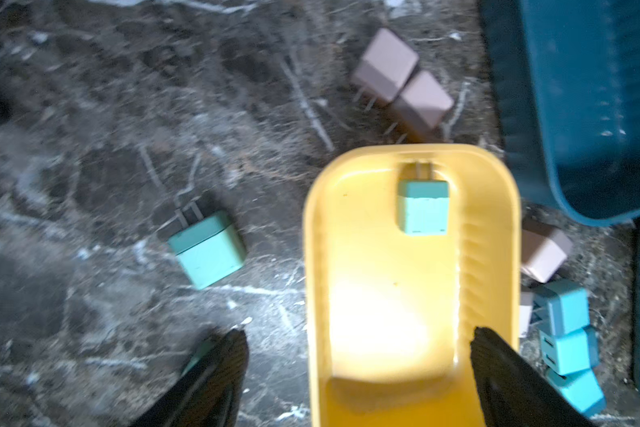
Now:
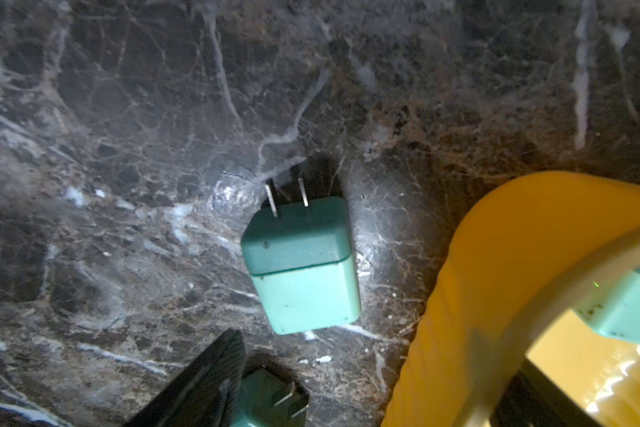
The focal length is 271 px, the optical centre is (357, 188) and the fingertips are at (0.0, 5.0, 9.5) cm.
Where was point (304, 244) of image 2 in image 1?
[196, 228]
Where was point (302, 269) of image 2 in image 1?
[201, 243]
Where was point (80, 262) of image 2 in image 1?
[86, 295]
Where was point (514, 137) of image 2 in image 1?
[298, 155]
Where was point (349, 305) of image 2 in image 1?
[232, 257]
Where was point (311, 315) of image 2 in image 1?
[213, 270]
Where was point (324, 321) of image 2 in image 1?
[222, 272]
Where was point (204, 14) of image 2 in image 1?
[139, 147]
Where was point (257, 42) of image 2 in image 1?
[165, 151]
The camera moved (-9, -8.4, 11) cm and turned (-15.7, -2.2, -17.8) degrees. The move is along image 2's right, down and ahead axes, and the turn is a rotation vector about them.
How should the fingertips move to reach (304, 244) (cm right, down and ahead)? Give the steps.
Match in image 1: (196, 228)
Lens distortion: small
Corrected for the turn = (196, 228) rotated by (15.7, 2.2, 17.8) degrees = (213, 105)
Shift in y = 105 - 244 = -139 px
Pixels from centre = 105 - 188 = -83 px
Depth = (focal length * move down - pixels from centre * move ahead) / shift = (271 * (-8.4) - (-83) * 11) / (-139) = (-2276.4 - (-913)) / (-139) = -1363.4 / (-139) = 9.8 cm
Right of the camera = (x - centre x) * depth / focal length = (304 - 357) * 9.8 / 271 = -1.9 cm
Down from the camera = (y - centre y) * depth / focal length = (244 - 188) * 9.8 / 271 = 2.0 cm
Offset = (right, down, depth) - fingertips = (-1.9, 2.0, 9.8) - (0.0, 5.0, 9.5) = (-1.9, -3.0, 0.3) cm
Between the fingers? no
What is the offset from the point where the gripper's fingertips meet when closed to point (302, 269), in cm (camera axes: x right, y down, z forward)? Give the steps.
Match in image 1: (201, 243)
Lens distortion: small
Corrected for the turn = (201, 243) rotated by (15.7, 2.2, 17.8) degrees = (216, 121)
Shift in y = 121 - 269 = -148 px
Pixels from centre = 121 - 188 = -67 px
Depth = (focal length * move down - pixels from centre * move ahead) / shift = (271 * (-8.4) - (-67) * 11) / (-148) = (-2276.4 - (-737)) / (-148) = -1539.4 / (-148) = 10.4 cm
Right of the camera ≈ -2.1 cm
Down from the camera ≈ 2.9 cm
Offset = (right, down, depth) - fingertips = (-2.1, 2.9, 10.4) - (0.0, 5.0, 9.5) = (-2.1, -2.1, 0.9) cm
Between the fingers? no
